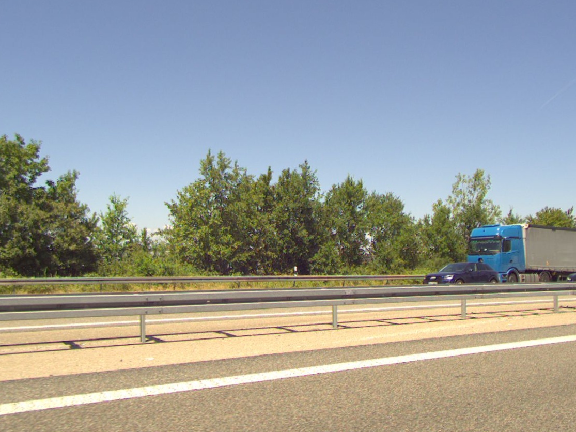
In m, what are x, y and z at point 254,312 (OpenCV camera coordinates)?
(-0.76, 2.11, 11.41)

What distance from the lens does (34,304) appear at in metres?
6.68

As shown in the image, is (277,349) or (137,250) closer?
(277,349)

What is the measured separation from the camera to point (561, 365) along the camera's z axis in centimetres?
693

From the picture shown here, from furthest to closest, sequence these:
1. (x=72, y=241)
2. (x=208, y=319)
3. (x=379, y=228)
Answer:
(x=379, y=228), (x=72, y=241), (x=208, y=319)

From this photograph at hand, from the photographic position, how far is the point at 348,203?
4191cm

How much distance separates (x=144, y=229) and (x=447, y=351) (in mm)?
30510

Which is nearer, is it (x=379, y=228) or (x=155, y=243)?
(x=155, y=243)

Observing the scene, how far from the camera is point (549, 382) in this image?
607 cm

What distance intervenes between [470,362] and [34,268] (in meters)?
25.5

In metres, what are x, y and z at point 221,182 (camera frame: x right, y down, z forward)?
(-4.62, -2.21, 35.05)

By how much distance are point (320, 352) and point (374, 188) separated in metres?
42.0

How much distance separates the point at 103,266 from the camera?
28160 mm

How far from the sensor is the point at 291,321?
10.1 meters

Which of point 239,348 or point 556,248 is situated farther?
point 556,248

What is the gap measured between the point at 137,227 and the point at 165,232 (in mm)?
2394

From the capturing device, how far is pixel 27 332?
7.99 metres

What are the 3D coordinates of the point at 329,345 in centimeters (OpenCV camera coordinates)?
(61, 186, 756)

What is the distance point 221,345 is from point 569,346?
5524mm

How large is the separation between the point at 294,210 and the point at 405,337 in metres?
29.4

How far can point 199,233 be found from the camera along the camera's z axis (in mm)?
33530

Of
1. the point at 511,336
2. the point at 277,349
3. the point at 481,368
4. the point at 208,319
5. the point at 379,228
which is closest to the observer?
the point at 481,368

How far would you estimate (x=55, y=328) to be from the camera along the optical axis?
328 inches
